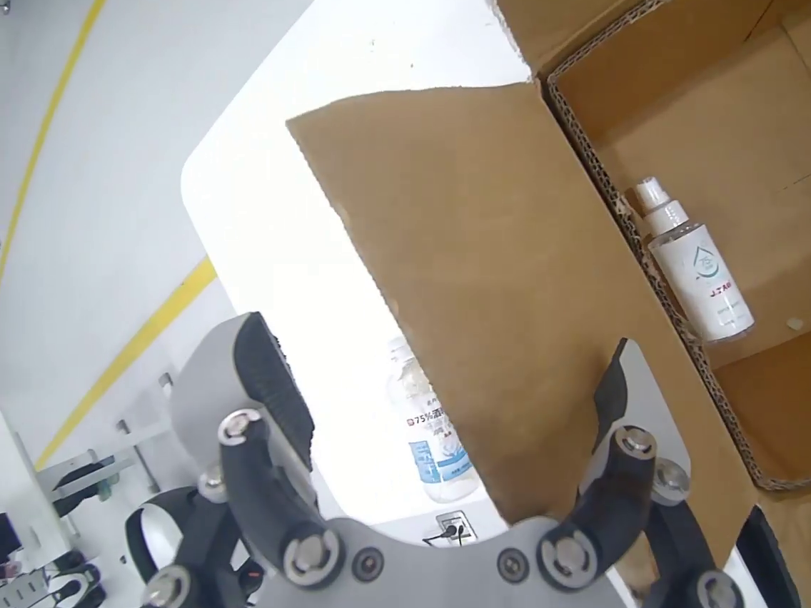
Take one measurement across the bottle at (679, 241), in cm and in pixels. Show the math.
Actual size ≈ 13.5 cm
Edge pixels: (645, 179), (733, 337)
Size in the image = sqrt((733 - 645)^2 + (337 - 179)^2) = 181 px
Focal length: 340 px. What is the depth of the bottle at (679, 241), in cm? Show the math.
Distance = focal length * actual size / size in the image = 340 * 13.5 / 181 = 25.4 cm
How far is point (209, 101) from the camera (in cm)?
119.1
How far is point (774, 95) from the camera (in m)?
0.231
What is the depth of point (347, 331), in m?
0.428
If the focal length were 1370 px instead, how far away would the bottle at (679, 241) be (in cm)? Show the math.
Distance = focal length * actual size / size in the image = 1370 * 13.5 / 181 = 102.2 cm
